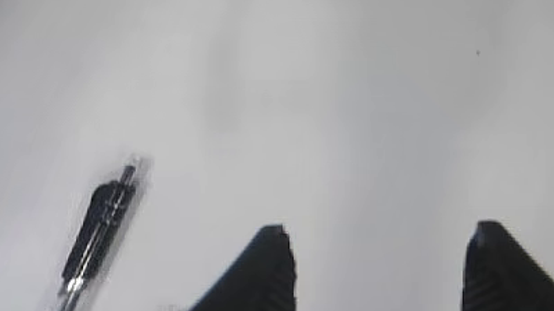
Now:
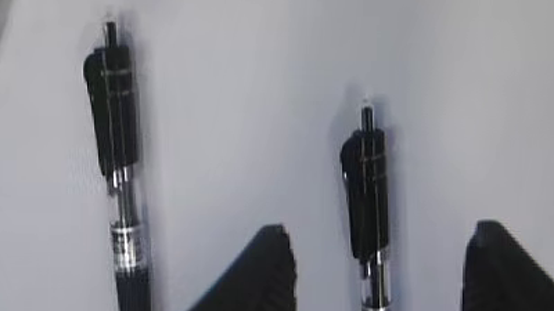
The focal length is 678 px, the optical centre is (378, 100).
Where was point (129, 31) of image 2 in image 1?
out of view
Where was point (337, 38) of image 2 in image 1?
out of view
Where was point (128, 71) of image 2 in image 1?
out of view
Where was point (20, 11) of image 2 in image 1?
[99, 308]
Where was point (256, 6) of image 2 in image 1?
hidden
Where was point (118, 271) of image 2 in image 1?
out of view
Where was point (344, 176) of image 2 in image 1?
out of view
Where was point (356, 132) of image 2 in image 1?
out of view
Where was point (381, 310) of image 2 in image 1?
out of view
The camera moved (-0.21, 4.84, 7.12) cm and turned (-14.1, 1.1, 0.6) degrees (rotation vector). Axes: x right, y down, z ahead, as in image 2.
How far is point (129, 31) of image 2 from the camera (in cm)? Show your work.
In image 1: out of view, so can't triangulate
Depth by eye: about 23.8 cm
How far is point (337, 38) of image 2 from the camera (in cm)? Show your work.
In image 1: out of view, so can't triangulate
Depth by eye: about 23.4 cm
